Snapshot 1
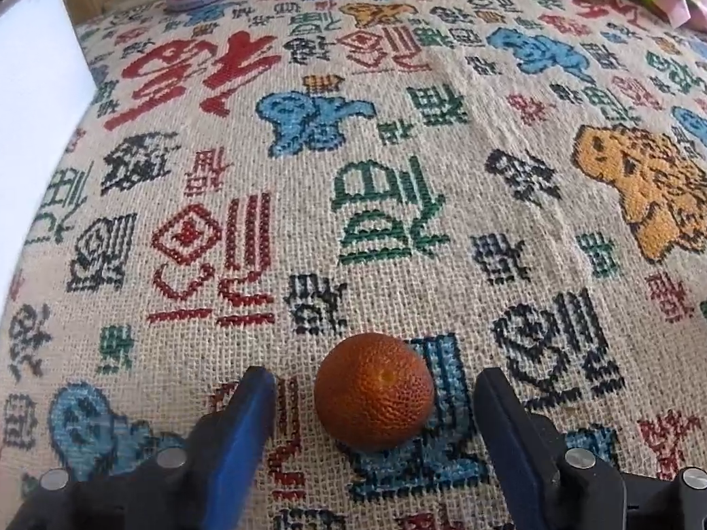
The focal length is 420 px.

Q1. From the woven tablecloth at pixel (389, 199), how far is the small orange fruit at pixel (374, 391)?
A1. about 9.1 centimetres

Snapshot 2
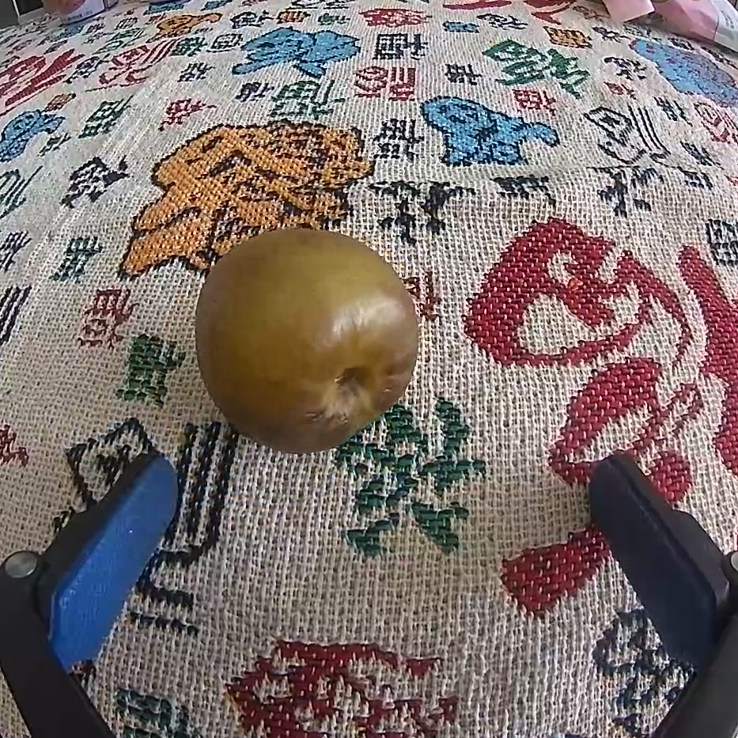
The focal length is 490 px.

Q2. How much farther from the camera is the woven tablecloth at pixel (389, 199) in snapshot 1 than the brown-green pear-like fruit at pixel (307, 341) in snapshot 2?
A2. 8.1 centimetres

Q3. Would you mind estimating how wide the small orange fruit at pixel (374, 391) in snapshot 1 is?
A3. about 3.1 centimetres

